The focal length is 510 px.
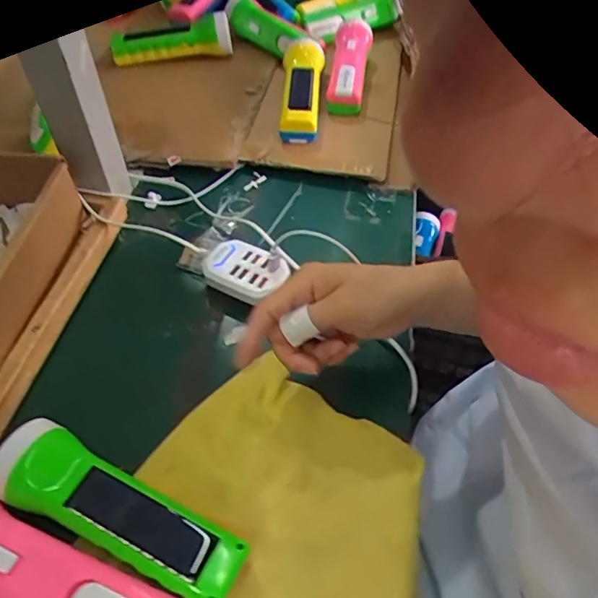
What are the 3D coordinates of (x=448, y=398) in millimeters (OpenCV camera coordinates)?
(152, 101, 520)

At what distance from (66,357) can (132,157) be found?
237 mm

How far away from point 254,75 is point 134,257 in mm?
397

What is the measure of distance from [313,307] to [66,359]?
21.5 cm

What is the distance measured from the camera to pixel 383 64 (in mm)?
696

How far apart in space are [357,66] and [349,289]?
1.341 ft

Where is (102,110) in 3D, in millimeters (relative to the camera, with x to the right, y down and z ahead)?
(-168, -162, 438)

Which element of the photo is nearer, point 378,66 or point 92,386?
point 92,386

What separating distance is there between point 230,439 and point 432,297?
0.18 m

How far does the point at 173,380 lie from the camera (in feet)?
1.60

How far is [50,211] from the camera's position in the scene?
1.511 ft

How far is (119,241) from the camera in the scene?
0.49 m

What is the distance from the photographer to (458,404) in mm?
520

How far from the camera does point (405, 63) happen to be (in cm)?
70.6

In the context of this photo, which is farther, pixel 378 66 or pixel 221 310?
pixel 378 66

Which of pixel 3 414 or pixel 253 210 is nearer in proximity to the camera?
pixel 3 414

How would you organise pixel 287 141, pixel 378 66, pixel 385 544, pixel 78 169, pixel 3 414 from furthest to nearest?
1. pixel 378 66
2. pixel 287 141
3. pixel 78 169
4. pixel 3 414
5. pixel 385 544

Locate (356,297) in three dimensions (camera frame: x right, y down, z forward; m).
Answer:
(0.038, -0.001, 0.340)

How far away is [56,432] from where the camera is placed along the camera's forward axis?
0.33m

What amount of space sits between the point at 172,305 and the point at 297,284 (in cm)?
16.5

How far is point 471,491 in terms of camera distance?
0.44 m

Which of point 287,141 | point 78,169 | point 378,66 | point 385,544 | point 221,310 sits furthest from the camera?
point 378,66

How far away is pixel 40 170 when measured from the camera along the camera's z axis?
0.48 meters
